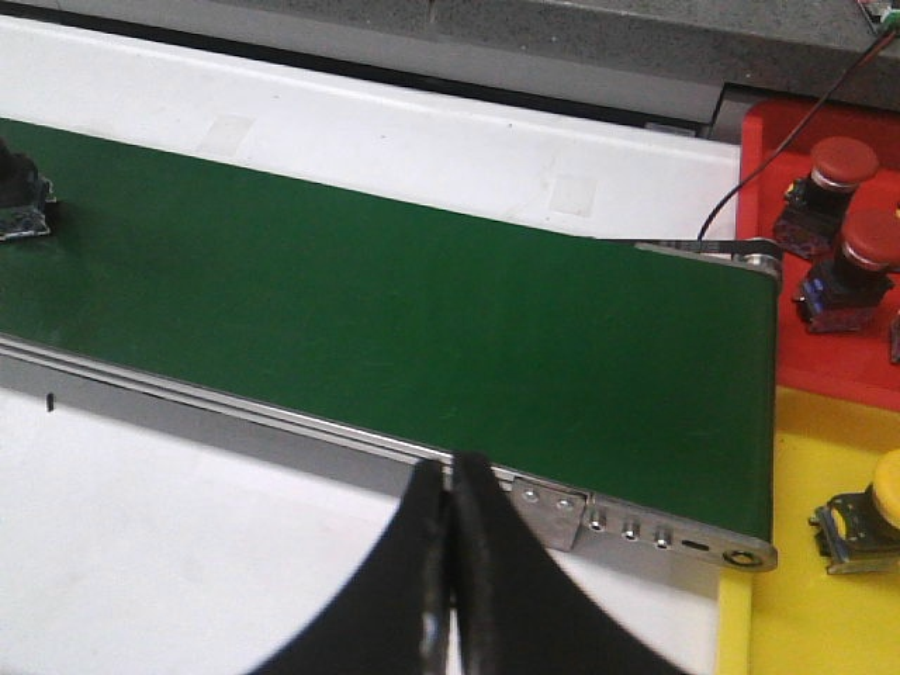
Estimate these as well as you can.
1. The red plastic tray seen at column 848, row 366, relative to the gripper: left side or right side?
With respect to the fingers, the red plastic tray seen at column 848, row 366 is located on the right.
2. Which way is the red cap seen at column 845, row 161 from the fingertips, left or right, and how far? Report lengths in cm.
To line the gripper up with the red cap seen at column 845, row 161, it needs to move 23.0 cm to the right.
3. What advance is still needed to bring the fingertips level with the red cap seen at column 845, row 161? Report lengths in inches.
In the gripper's forward direction, the gap from the tips to the red cap seen at column 845, row 161 measures 12.7 in.
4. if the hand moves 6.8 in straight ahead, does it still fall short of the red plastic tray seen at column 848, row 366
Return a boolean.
True
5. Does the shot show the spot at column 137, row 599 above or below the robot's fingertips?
The spot at column 137, row 599 appears below the robot's fingertips in the shot.
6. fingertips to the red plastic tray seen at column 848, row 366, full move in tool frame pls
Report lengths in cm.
Using the gripper's own axes, the move from the fingertips to the red plastic tray seen at column 848, row 366 is 23.5 cm to the right, 10.0 cm down and 28.4 cm forward.
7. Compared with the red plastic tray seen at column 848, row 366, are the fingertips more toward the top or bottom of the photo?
The fingertips are closer to the bottom edge than the red plastic tray seen at column 848, row 366.
